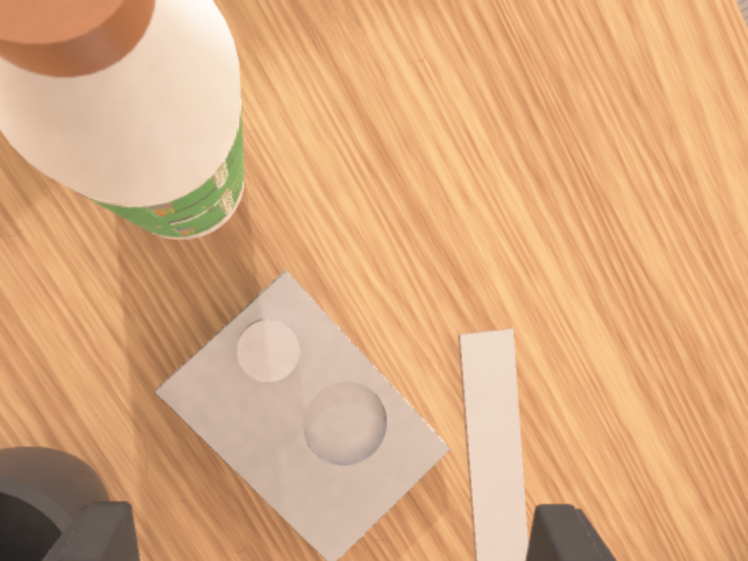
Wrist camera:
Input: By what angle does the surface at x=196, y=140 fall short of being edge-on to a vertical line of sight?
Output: ~22°
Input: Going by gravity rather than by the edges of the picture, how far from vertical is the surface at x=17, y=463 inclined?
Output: ~3°
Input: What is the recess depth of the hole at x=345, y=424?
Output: ~5 mm
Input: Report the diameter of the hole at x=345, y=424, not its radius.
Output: ~36 mm
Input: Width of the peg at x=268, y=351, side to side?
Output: ~24 mm
